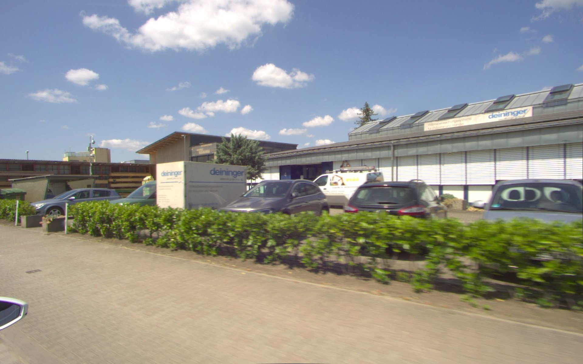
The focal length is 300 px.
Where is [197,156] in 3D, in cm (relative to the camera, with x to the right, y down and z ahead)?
(-1387, -448, 4400)

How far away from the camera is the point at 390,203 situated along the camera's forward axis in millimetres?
5659

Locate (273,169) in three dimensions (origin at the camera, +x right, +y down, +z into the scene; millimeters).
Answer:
(-1475, -1445, 24279)

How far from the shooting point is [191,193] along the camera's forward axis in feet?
28.3

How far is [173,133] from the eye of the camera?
44.5 metres

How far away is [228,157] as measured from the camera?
1937 cm

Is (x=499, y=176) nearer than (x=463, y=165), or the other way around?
(x=499, y=176)

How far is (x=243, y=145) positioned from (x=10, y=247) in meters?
13.6

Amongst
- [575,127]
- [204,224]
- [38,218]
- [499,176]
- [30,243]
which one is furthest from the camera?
[499,176]

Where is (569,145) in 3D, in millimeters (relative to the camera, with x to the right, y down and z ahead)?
(10237, -1488, 11005)

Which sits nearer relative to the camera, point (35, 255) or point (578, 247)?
point (578, 247)

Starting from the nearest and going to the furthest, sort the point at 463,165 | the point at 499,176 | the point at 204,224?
the point at 204,224, the point at 499,176, the point at 463,165

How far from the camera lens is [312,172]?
2441 centimetres

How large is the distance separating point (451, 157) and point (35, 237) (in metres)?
16.3

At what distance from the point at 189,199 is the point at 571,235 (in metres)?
8.02

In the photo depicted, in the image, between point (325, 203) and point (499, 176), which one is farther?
point (499, 176)

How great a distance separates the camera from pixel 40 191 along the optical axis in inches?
725

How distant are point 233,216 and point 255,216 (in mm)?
786

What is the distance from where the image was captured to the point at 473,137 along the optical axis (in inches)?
515

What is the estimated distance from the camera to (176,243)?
6.85 metres

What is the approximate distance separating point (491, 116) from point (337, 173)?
11.8 m

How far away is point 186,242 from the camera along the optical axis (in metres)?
6.89

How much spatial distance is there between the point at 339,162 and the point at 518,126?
9.22 m
